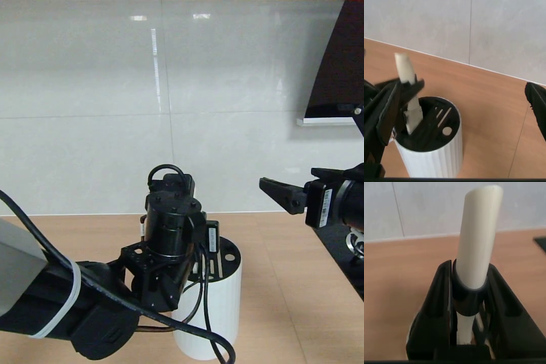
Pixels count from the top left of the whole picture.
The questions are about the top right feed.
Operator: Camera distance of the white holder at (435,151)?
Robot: Around 314 mm.
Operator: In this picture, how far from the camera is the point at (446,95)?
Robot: Around 704 mm.
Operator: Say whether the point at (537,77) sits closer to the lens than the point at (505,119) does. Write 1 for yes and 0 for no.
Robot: 0
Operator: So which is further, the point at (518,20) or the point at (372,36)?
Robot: The point at (372,36).
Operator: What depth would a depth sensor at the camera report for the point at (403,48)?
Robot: Around 989 mm.
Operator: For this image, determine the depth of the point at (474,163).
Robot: Around 488 mm.
